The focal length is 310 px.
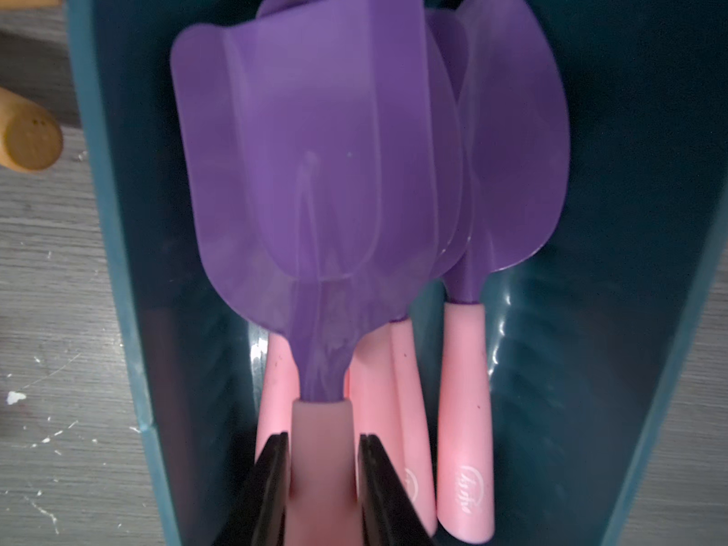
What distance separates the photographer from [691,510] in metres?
0.226

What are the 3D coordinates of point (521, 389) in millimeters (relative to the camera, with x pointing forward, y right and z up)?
(161, 77, -54)

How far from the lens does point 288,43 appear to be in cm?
7.9

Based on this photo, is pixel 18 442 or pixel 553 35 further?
pixel 18 442

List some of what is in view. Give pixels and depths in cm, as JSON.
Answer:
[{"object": "purple shovel", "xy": [315, 165], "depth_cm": 8.3}, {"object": "stored purple shovels", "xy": [509, 141], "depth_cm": 12.3}, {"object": "dark blue box", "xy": [121, 235], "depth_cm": 7.2}]

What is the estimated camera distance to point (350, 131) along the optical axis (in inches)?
3.25

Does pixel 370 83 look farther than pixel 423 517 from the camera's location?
No

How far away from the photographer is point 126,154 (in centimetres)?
7.2

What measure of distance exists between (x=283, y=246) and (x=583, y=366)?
0.126 metres

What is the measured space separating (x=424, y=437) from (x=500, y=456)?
0.058 meters

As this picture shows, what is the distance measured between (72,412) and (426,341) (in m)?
0.196

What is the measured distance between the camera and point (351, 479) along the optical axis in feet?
0.263

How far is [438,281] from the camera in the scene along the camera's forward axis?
154 millimetres

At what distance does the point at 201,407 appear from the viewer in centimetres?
11.4

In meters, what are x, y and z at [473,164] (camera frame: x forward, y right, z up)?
(0.124, 0.042, 0.039)

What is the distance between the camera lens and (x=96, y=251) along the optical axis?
0.432 feet

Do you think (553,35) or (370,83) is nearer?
(370,83)

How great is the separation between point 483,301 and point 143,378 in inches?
5.81
